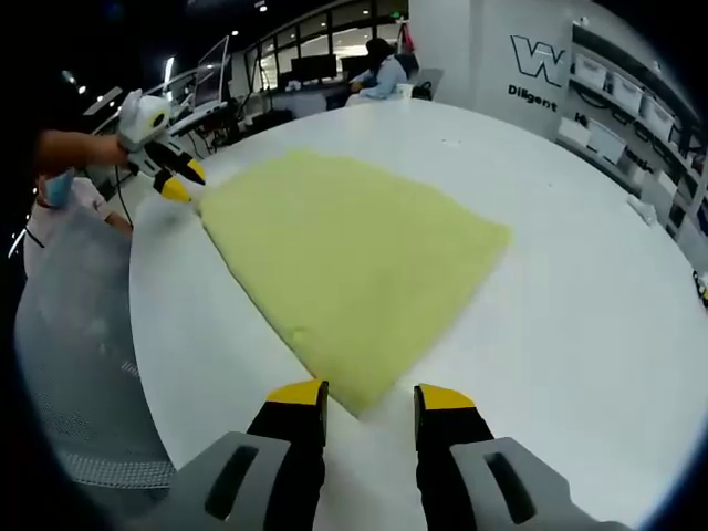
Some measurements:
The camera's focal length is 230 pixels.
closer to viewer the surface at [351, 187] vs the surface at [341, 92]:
the surface at [351, 187]
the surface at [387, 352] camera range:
6 inches
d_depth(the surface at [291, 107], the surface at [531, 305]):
69 inches
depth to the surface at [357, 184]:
11 inches
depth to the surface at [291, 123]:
23 inches
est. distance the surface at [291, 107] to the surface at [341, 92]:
24 inches
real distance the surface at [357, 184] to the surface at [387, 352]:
8 inches
